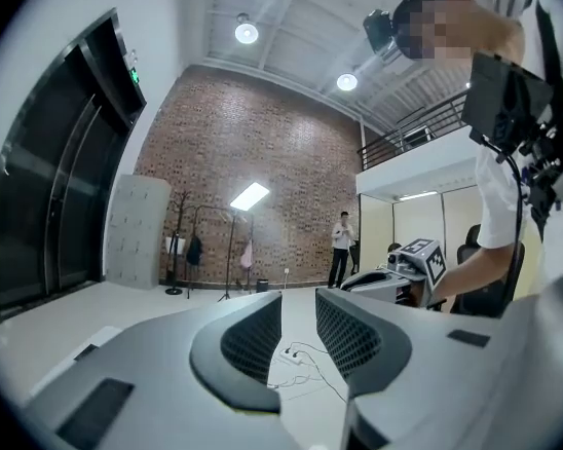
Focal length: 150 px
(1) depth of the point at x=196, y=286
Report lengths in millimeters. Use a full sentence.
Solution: The range from the camera to the point at x=196, y=286 is 2690 mm.
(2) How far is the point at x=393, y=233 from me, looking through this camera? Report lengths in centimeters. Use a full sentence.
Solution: The point at x=393, y=233 is at a depth of 239.3 cm.
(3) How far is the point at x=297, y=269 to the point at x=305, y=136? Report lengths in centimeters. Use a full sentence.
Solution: The Euclidean distance from the point at x=297, y=269 to the point at x=305, y=136 measures 337.0 cm.
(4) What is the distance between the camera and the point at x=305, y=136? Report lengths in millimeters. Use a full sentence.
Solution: The point at x=305, y=136 lies at roughly 3680 mm from the camera.
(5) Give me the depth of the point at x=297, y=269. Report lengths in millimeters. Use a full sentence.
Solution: From where the picture was taken, the point at x=297, y=269 is about 3394 mm away.
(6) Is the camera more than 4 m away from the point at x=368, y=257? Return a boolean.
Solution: false
